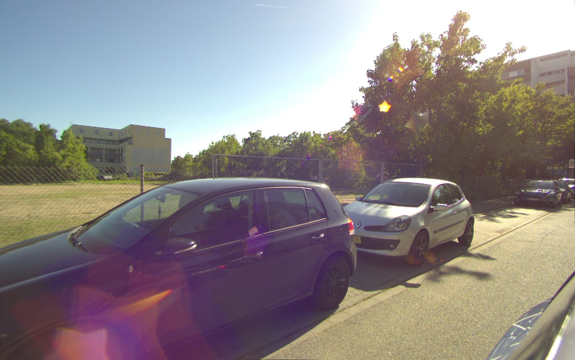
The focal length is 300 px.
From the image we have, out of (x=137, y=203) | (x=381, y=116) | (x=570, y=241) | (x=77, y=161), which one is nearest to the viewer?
(x=137, y=203)

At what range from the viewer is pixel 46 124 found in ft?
163

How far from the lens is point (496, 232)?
8336 millimetres

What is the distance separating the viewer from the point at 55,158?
158 ft

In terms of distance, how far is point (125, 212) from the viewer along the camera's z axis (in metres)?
3.19

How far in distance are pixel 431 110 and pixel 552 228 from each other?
30.5 ft

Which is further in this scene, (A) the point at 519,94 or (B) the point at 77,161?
(B) the point at 77,161

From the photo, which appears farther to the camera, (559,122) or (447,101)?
(559,122)

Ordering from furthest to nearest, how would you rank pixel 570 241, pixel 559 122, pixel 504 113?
pixel 559 122 > pixel 504 113 > pixel 570 241

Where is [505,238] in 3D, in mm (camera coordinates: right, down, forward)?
(5647, 1509, 7587)

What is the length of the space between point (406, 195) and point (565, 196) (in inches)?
690

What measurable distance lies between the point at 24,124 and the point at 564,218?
100262 millimetres

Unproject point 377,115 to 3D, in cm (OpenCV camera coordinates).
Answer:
(469, -295, 1486)

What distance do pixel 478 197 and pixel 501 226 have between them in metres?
10.7

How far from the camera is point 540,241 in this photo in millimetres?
7223

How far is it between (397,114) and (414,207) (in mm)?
10090

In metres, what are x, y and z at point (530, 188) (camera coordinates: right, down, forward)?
(13.52, 0.64, 16.28)

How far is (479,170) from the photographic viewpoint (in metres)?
22.4

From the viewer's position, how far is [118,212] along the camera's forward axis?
2970mm

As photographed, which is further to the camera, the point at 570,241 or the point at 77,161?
the point at 77,161

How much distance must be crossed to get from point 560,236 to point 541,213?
19.8 feet

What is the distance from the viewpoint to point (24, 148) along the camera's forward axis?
152 feet

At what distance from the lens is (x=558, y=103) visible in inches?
1087
